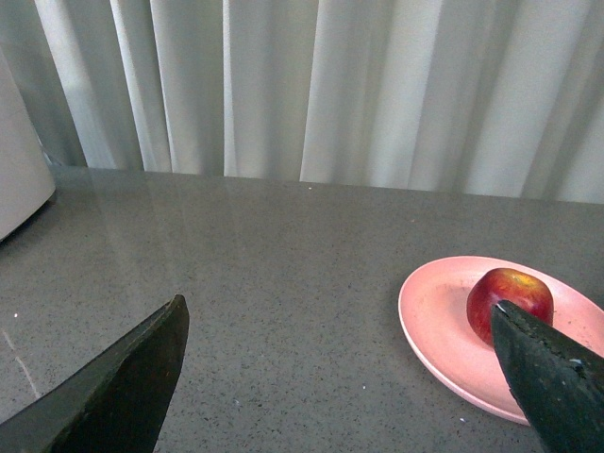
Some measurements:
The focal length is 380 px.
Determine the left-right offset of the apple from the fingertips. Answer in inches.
Right 7.8 in
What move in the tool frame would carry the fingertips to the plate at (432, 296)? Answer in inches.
Right 5.9 in, down 8.8 in, forward 10.8 in
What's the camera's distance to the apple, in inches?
14.5 in
